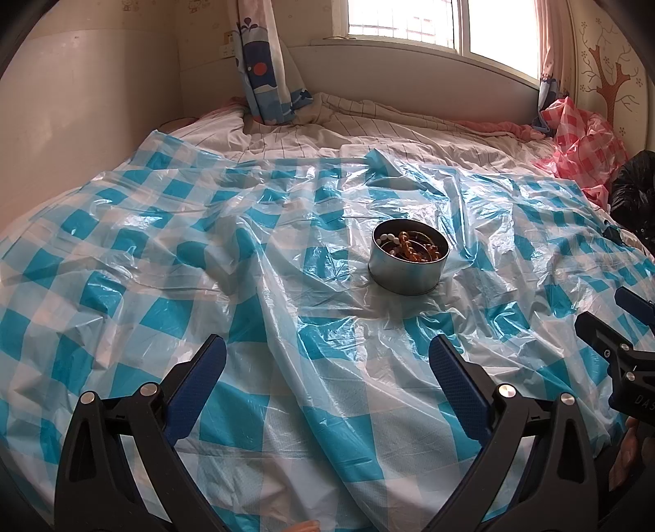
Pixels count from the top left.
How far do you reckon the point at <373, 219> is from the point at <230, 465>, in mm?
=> around 379mm
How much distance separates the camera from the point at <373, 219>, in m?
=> around 0.402m
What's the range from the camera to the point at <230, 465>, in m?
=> around 0.133m
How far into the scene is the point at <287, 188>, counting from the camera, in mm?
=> around 521mm
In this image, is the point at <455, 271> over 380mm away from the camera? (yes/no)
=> no
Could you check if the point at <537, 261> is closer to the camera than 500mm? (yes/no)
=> yes
